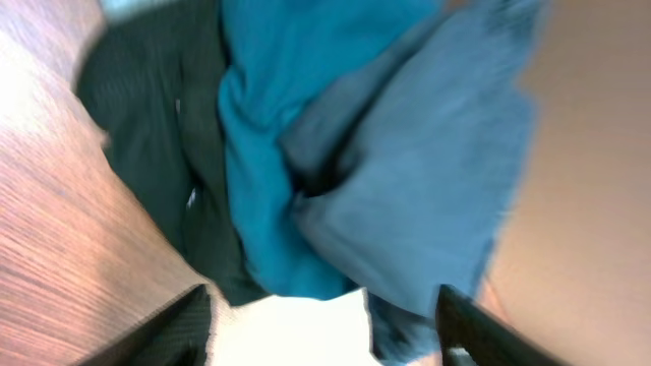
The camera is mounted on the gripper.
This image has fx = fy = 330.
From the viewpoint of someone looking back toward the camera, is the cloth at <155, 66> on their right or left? right
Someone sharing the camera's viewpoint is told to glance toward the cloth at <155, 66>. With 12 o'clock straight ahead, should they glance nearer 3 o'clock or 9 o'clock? 9 o'clock
